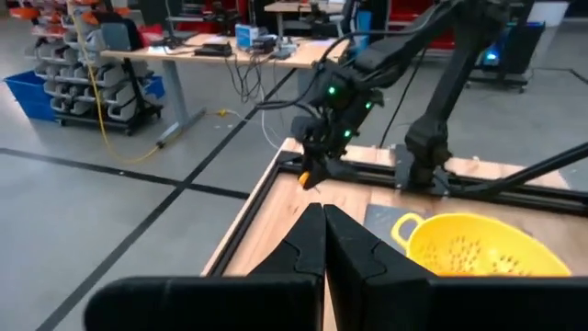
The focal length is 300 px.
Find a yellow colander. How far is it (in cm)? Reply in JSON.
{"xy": [460, 244], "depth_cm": 35.9}
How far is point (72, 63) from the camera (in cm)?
251.3
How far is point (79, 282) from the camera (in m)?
1.492
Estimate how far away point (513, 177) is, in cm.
64.8
